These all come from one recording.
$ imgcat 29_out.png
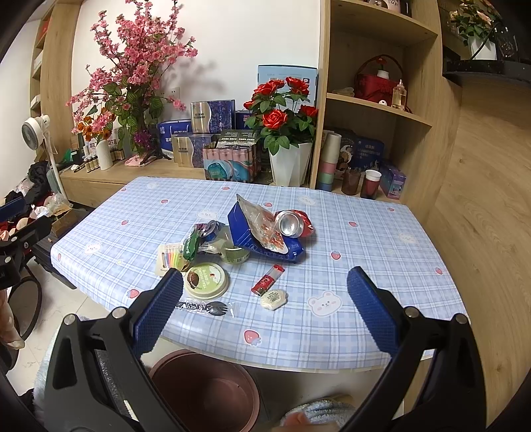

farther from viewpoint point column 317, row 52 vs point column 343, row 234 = point column 317, row 52
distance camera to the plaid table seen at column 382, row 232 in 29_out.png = 54.0cm
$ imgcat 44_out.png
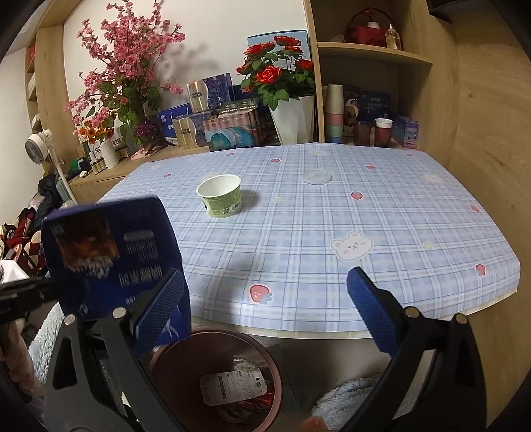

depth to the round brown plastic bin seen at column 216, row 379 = 40.1cm
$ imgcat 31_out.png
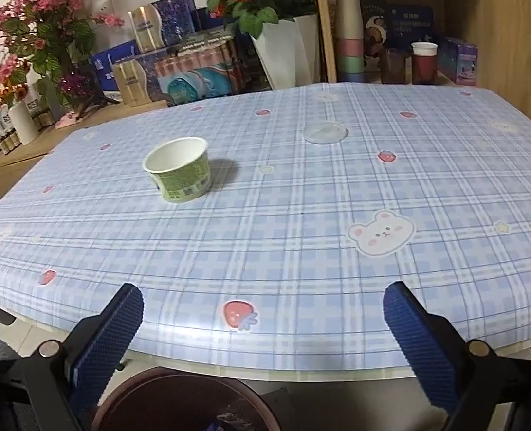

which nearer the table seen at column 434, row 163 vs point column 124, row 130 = the table seen at column 434, row 163
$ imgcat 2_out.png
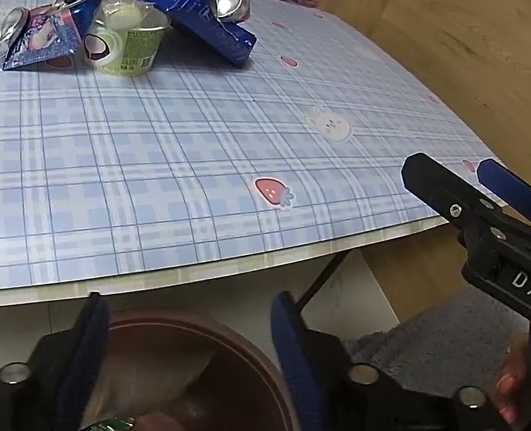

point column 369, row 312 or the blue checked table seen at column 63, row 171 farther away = point column 369, row 312
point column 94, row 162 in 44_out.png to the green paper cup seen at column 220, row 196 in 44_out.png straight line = 137.5cm
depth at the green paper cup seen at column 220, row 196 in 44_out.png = 34.7cm
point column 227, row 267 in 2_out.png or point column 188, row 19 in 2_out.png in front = point column 227, row 267 in 2_out.png
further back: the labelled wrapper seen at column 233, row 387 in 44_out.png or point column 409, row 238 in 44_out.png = the labelled wrapper seen at column 233, row 387 in 44_out.png
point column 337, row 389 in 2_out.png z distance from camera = 7.3cm
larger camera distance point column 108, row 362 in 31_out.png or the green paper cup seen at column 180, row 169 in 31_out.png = the green paper cup seen at column 180, row 169 in 31_out.png
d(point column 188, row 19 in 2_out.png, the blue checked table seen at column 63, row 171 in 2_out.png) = 16.9cm
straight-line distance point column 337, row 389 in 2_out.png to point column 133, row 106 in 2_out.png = 28.6cm
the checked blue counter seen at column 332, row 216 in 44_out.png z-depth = 34.5cm
